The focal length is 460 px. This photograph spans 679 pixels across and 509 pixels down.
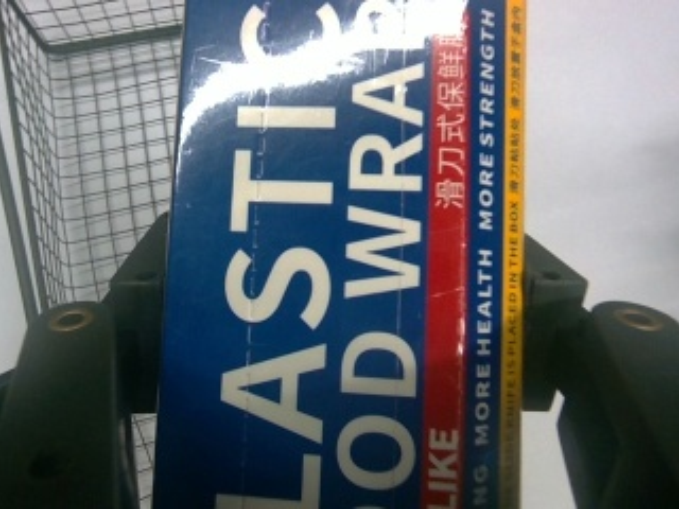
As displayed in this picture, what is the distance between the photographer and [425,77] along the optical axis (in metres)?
0.074

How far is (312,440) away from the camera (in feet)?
0.224

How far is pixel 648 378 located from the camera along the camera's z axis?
0.063 m

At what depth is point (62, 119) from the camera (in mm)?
264

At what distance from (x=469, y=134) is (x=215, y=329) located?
0.164ft

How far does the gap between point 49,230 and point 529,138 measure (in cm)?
31.1

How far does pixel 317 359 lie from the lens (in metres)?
0.070

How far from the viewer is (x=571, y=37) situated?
0.347 m

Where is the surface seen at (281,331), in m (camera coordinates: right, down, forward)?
(-0.009, 0.012, 0.070)

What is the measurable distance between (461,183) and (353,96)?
0.071ft

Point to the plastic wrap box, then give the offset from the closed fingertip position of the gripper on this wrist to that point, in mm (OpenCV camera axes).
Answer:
[336, 264], offset (5, 6, -37)

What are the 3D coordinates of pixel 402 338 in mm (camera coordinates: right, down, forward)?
(9, 13, 71)

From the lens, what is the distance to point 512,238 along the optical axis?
0.073m

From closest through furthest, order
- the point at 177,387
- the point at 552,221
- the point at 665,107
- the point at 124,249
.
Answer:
the point at 177,387 → the point at 124,249 → the point at 552,221 → the point at 665,107

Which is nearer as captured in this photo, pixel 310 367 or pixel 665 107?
pixel 310 367

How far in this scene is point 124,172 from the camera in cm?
26.4

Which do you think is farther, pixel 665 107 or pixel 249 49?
pixel 665 107

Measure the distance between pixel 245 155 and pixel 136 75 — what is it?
25.2cm
